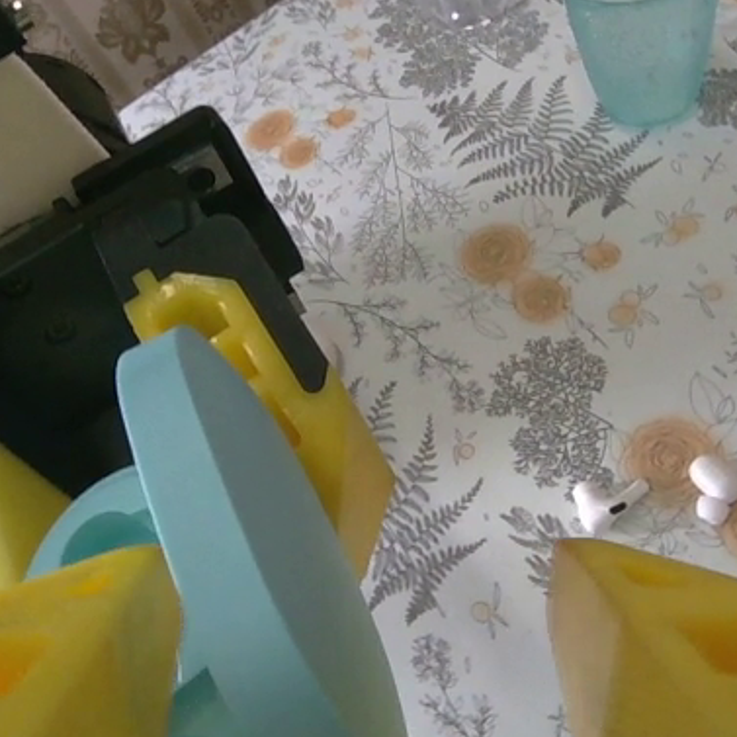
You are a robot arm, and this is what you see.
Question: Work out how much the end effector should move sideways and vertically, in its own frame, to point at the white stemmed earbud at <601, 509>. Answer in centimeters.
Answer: 10.1 centimetres right, 14.4 centimetres down

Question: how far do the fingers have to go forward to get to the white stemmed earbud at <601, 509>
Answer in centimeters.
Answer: around 17.6 centimetres

